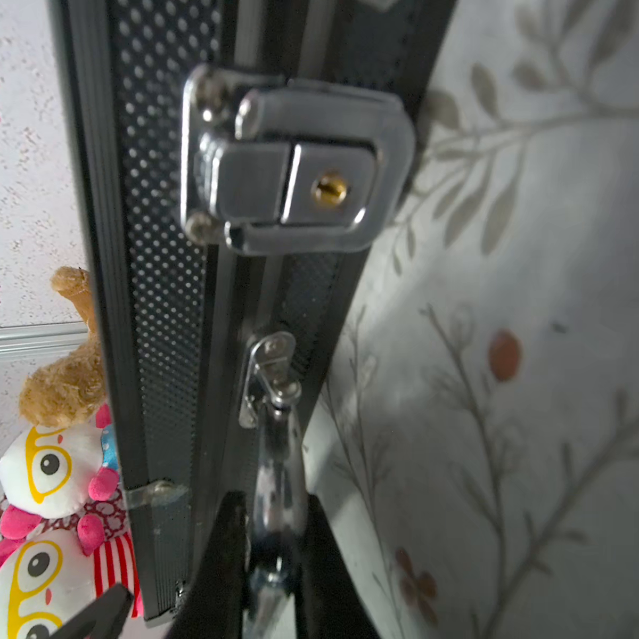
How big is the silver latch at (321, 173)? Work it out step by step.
Real span ≈ 4.3 cm
Opposite edges: (182, 154), (403, 185)
Span in the image = √((403 - 182)² + (185 - 154)²) = 223 px
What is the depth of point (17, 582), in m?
0.372
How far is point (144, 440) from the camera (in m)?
0.110
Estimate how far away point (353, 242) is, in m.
0.076
